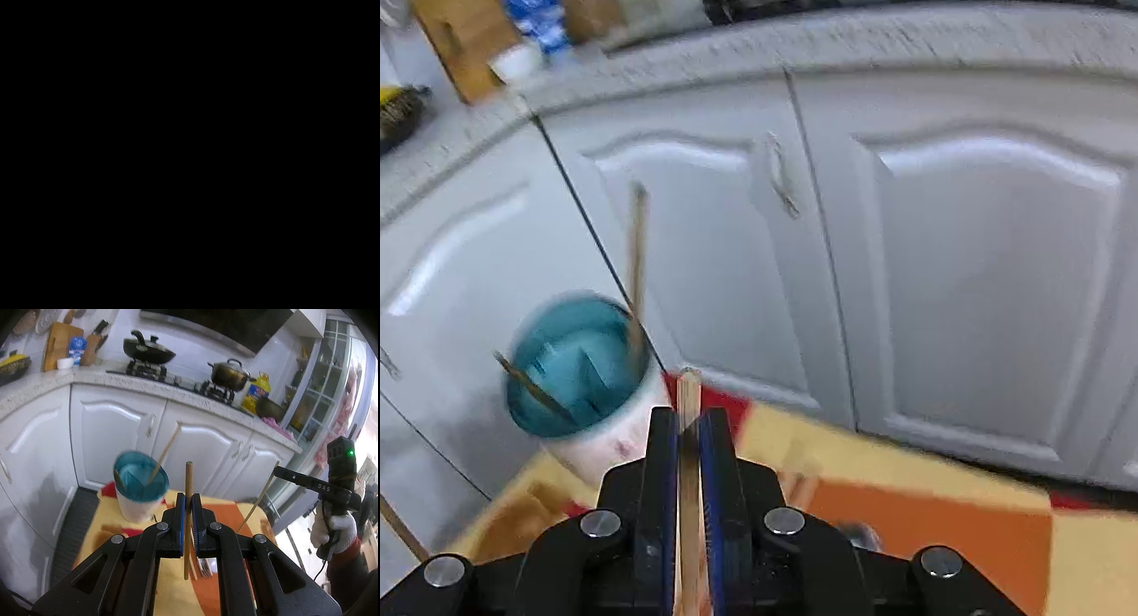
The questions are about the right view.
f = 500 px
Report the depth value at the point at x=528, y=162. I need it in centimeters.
72.3
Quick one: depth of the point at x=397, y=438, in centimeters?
58.6
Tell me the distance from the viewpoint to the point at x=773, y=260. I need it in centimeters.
71.7
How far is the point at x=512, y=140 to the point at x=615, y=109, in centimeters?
19.0
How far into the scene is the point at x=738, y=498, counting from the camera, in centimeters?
8.8
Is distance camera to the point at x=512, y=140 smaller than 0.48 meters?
no
